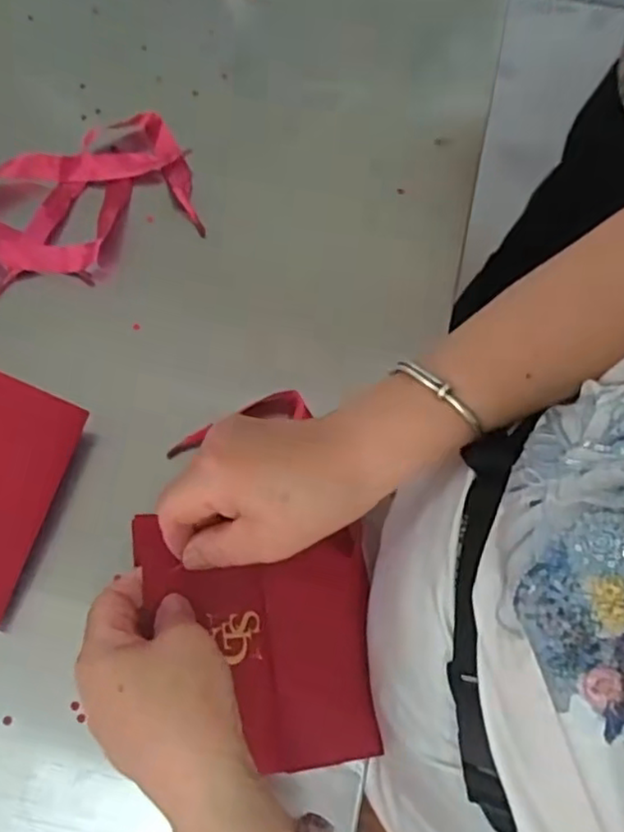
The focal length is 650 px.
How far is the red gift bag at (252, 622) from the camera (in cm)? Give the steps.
Endpoints: (336, 533), (336, 765)
Actual span: about 12.8 cm
Apparent span = 765 - 533 = 232 px
Distance from the camera = focal length * actual span / apparent span = 650 * 12.8 / 232 = 35.9 cm
